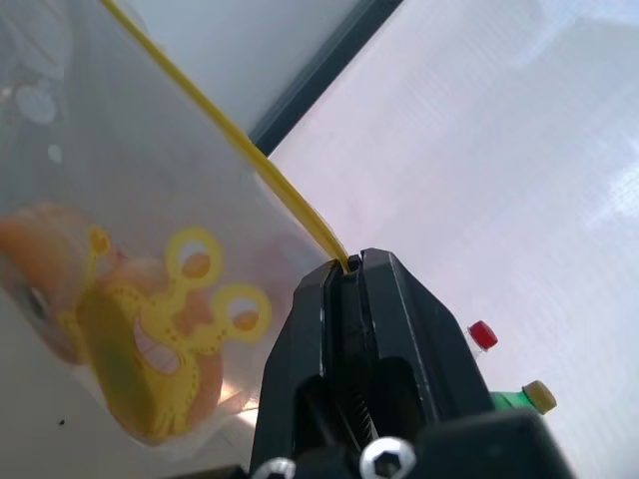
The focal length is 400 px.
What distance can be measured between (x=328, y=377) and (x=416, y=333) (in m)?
0.016

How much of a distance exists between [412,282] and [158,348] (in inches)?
3.84

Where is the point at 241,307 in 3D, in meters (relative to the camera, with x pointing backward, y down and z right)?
(-0.129, 0.023, -0.024)

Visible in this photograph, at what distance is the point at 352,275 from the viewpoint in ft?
0.288

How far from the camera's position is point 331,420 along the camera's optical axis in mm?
65

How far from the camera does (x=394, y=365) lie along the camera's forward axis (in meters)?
0.063

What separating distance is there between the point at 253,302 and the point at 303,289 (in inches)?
1.94

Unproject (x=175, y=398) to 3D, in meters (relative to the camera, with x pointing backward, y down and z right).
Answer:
(-0.139, 0.057, -0.050)

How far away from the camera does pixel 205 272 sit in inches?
5.15

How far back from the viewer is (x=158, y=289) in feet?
0.438

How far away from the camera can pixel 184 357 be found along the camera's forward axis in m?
0.134

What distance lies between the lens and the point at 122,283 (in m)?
0.139

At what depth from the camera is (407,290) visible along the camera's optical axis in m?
0.074

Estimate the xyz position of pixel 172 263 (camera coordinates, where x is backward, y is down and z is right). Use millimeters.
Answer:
(-133, 8, -48)

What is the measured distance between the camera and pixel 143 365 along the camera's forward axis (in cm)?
13.8

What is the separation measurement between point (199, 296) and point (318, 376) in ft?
0.252

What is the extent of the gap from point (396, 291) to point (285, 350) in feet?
0.076
